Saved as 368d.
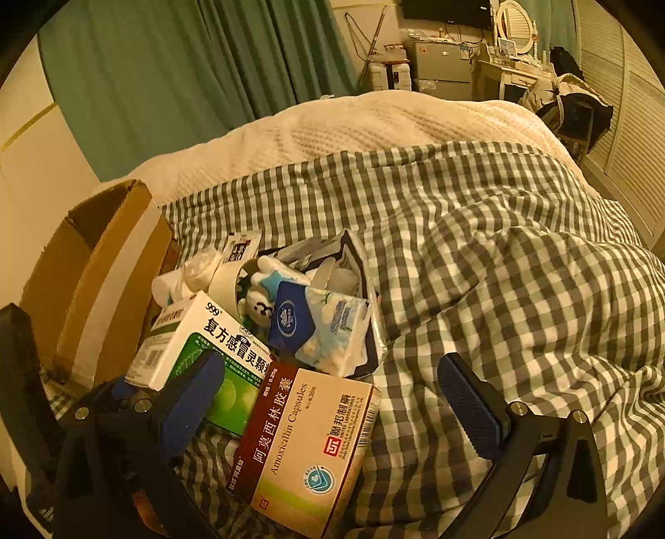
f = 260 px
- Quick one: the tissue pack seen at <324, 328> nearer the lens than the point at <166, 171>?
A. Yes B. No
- A
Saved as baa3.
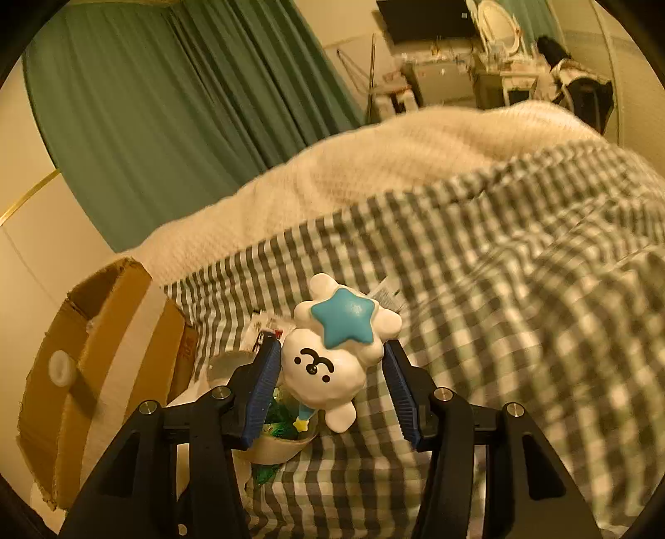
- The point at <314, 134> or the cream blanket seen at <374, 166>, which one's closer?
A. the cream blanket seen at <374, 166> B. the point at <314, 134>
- A
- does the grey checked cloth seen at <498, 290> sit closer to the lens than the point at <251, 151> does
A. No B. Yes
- B
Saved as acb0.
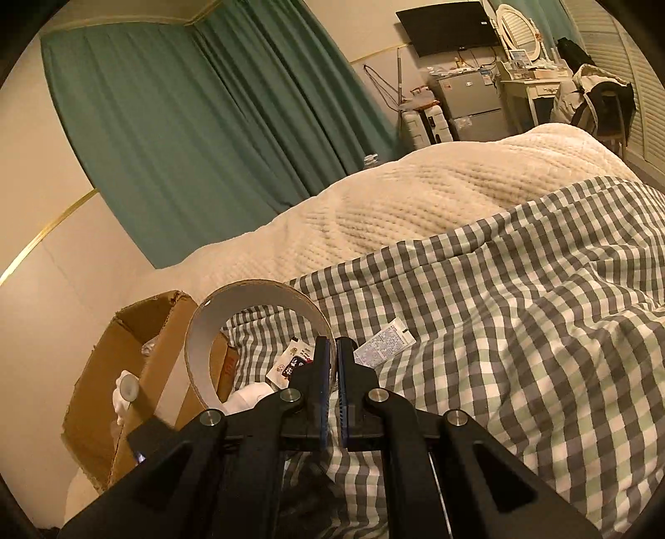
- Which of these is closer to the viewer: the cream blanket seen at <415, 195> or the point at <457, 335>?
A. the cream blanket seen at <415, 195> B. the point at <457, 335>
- B
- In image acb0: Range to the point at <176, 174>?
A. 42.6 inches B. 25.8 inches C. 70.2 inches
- A
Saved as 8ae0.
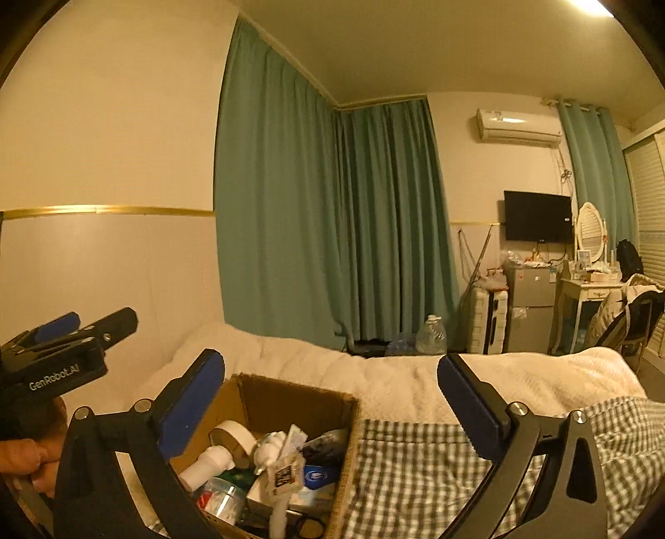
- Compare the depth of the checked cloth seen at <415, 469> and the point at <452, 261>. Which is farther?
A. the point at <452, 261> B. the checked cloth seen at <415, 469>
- A
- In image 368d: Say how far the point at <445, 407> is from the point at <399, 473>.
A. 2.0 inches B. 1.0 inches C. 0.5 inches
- A
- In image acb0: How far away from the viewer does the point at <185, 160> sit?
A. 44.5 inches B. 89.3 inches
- A
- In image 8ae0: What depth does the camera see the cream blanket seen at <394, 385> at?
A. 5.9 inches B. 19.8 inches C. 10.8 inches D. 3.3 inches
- B
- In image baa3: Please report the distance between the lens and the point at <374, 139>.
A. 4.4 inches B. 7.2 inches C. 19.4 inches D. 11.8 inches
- D
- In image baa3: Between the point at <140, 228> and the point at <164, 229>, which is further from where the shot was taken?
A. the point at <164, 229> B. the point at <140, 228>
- B
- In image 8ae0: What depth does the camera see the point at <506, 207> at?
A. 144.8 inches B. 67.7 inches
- B
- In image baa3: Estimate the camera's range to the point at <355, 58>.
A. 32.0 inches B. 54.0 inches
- B
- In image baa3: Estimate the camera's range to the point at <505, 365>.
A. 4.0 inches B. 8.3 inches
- A
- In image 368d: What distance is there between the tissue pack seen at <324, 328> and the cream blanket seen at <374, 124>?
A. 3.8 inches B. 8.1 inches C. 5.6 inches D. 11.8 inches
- D
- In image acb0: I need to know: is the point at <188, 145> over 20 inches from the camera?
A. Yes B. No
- A
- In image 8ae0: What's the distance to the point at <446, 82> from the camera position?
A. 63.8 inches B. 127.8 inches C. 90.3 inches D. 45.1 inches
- A
